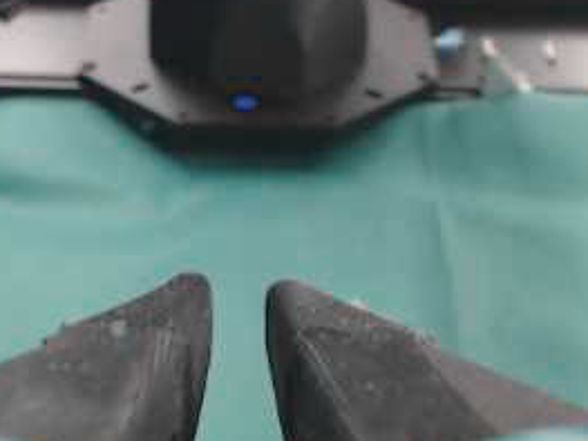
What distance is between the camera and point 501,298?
25.77 inches

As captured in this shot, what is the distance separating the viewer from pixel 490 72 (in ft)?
2.879

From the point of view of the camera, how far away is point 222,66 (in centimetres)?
77.3

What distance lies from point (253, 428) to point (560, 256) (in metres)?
0.202

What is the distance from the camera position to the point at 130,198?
73.7 centimetres

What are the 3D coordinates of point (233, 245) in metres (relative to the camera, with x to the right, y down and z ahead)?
(-0.030, 0.012, 0.705)

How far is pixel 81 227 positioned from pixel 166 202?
5.1 centimetres

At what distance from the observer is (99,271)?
0.675 m

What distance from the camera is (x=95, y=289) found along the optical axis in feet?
2.157

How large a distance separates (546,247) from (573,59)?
0.243 metres

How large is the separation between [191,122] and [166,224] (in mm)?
71

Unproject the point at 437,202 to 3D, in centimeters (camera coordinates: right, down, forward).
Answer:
(7.3, -0.9, 73.4)

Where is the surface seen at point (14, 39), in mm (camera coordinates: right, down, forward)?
(-166, -108, 839)

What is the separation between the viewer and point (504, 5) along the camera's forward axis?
96.5 cm

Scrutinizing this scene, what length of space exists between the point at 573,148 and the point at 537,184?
0.140 ft

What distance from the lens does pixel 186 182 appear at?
75.4cm

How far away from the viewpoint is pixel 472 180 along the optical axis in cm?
77.4
